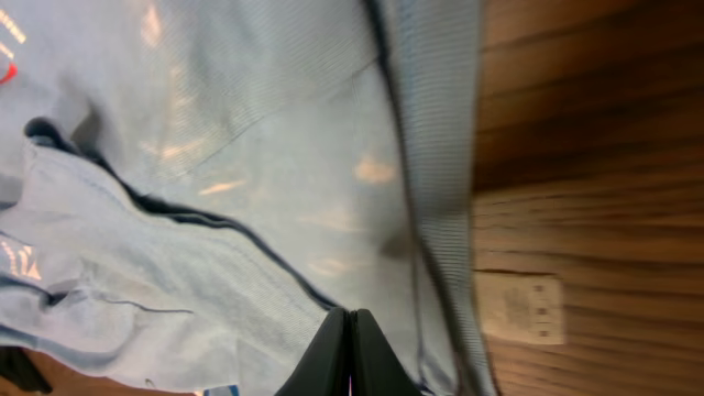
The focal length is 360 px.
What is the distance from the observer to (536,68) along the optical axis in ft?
0.25

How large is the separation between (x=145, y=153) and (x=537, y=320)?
0.15 m

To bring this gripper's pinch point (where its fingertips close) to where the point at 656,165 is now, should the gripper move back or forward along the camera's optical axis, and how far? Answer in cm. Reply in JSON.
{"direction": "back", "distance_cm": 2.0}

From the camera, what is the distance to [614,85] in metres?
0.07

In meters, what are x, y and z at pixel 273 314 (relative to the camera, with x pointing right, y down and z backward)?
(-0.032, 0.050, -0.150)

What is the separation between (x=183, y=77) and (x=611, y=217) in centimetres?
12.5

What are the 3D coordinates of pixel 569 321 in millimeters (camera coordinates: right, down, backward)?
(64, 36, -102)

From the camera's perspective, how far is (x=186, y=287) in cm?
16.7

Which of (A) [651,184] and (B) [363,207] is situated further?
(B) [363,207]

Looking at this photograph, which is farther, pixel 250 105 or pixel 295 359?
pixel 295 359

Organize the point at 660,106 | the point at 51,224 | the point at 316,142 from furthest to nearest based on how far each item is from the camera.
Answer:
the point at 51,224 → the point at 316,142 → the point at 660,106

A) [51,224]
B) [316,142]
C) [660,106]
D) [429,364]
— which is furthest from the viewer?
[51,224]

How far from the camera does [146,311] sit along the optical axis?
0.20 m

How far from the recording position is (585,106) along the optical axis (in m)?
0.07

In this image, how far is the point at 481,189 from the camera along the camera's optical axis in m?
0.09

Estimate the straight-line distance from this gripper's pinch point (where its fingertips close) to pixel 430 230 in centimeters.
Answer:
3.6

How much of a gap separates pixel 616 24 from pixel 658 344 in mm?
83

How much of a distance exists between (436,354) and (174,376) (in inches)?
7.35

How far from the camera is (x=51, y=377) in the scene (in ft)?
1.53

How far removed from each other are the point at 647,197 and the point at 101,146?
181 mm

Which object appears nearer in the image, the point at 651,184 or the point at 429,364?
the point at 651,184

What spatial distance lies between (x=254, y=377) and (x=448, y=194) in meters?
0.15

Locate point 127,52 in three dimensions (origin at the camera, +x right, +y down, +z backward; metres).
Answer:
(-0.074, -0.048, -0.118)

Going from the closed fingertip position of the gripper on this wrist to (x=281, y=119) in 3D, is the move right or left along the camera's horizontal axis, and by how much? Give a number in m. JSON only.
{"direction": "left", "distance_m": 0.020}

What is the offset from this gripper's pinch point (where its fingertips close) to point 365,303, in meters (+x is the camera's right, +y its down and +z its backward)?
(0.006, 0.003, -0.031)

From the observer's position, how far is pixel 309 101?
0.325 feet

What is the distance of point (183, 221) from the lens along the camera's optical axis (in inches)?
5.71
